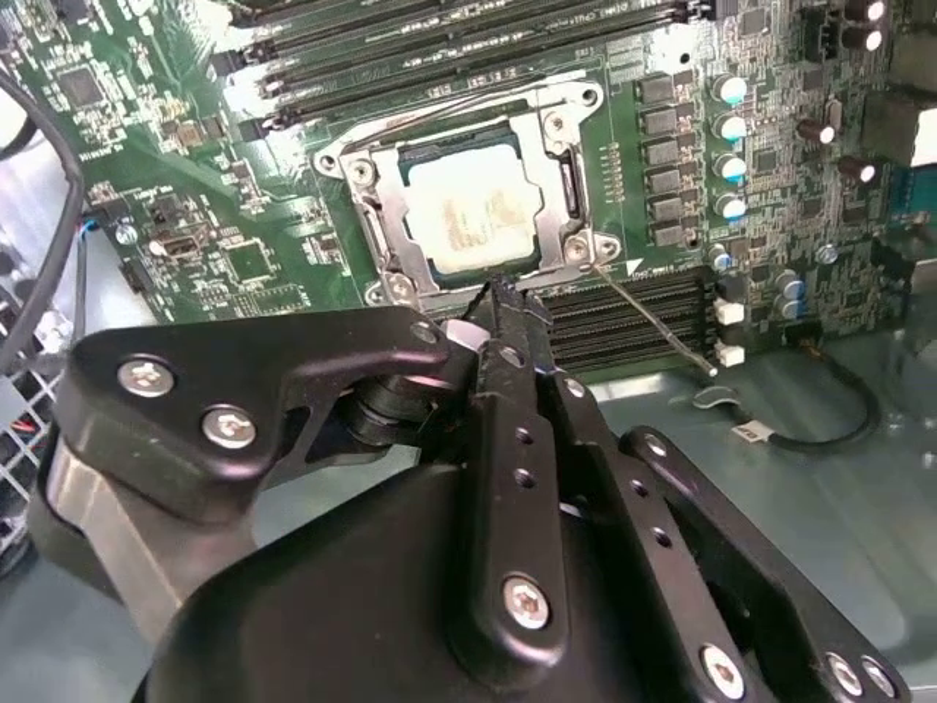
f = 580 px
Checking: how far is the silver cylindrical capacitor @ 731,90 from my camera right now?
18.5 cm
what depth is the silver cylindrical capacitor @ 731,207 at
20.5 cm
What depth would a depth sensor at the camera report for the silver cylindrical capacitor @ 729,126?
19.1 cm
